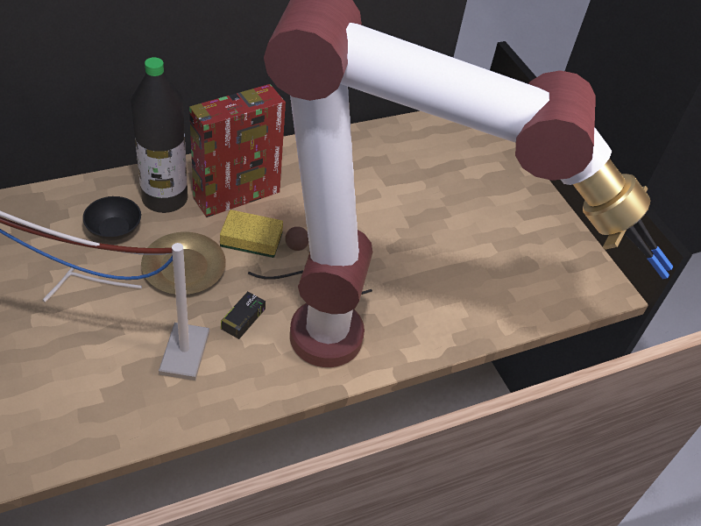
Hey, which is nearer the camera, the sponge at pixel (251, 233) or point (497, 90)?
point (497, 90)
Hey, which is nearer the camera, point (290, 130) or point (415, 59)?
point (415, 59)
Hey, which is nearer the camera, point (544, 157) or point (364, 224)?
point (544, 157)
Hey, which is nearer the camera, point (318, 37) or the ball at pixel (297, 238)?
point (318, 37)
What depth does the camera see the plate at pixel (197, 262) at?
1.51m
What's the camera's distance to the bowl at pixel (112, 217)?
1.56m
